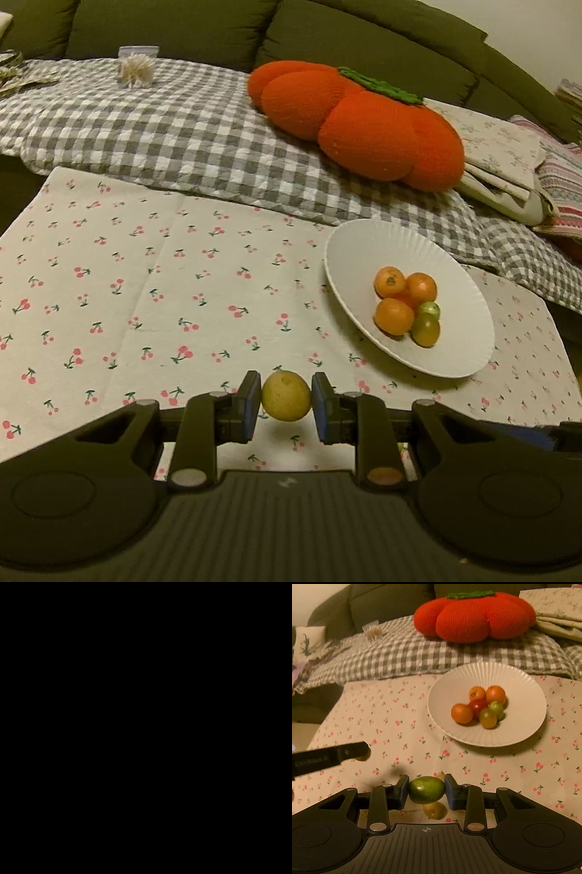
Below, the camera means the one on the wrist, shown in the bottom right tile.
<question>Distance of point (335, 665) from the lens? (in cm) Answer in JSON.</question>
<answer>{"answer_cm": 55.6}</answer>
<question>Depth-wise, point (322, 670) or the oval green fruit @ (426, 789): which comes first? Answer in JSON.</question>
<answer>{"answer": "oval green fruit @ (426, 789)"}</answer>
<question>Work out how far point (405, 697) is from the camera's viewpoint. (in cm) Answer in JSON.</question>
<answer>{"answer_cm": 38.8}</answer>
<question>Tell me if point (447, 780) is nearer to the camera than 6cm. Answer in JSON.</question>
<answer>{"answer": false}</answer>
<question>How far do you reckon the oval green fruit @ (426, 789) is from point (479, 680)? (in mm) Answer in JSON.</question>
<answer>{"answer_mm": 285}</answer>
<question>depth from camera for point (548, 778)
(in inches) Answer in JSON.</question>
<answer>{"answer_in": 7.9}</answer>
